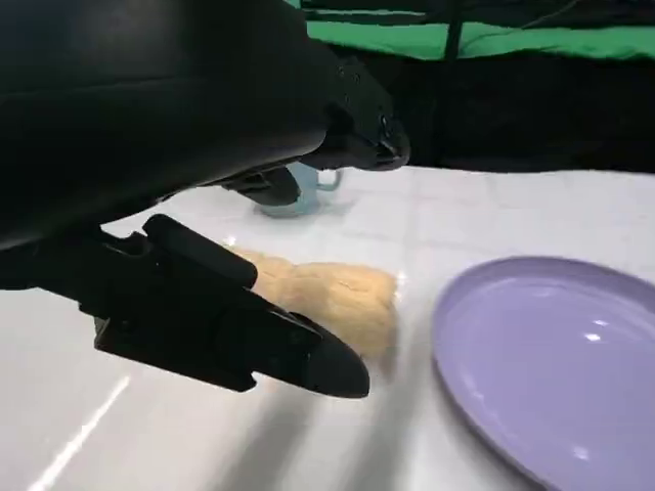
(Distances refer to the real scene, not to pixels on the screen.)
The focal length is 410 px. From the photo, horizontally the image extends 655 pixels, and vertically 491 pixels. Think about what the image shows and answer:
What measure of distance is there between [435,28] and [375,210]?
0.520 metres

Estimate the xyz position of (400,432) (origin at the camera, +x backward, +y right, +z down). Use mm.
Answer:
(-233, 39, 108)

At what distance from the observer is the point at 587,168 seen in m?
0.724

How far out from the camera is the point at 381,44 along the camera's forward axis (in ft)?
2.406

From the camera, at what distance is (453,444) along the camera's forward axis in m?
0.226

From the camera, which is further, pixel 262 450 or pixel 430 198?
pixel 430 198

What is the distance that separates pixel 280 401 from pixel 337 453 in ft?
0.161

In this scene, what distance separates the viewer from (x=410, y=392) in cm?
25.6

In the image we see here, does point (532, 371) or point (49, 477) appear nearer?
point (49, 477)

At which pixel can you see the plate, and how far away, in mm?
(559, 357), 266 mm

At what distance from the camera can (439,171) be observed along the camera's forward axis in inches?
20.70

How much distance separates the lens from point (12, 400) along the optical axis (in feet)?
0.849

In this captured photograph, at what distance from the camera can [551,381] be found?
0.828 ft

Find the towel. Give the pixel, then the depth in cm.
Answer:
(334, 298), 25.4 cm

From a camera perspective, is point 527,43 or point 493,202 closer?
point 493,202

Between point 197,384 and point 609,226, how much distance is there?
0.412 metres

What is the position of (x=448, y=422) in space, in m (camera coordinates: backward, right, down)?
(-0.237, 0.069, 0.105)

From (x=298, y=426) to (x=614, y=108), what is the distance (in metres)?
0.743

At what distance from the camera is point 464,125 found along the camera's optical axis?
29.49 inches
